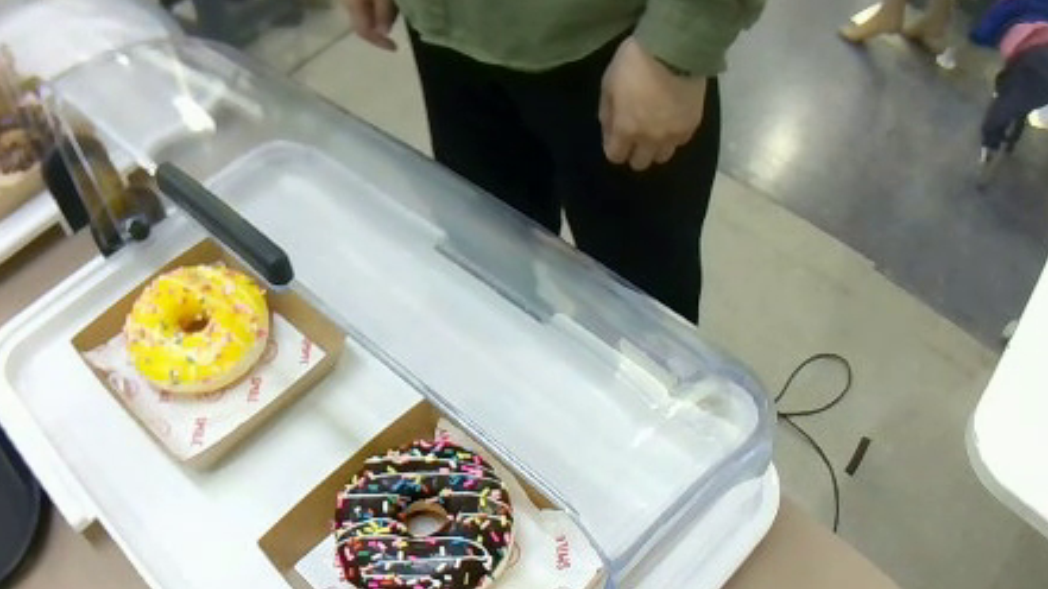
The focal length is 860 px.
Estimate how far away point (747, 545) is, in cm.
41.0
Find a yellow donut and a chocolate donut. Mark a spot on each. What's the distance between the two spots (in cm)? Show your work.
Yellow donut: at (198, 326), depth ≈ 53.3 cm
Chocolate donut: at (436, 480), depth ≈ 43.2 cm
Difference across the image ≈ 16.9 cm
Depth difference = 53.3 - 43.2 = 10.1 cm
Total distance = √(difference across the image² + depth difference²) = √(16.9² + 10.1²) = 19.7 cm
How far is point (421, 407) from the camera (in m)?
0.467
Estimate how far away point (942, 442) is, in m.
1.343
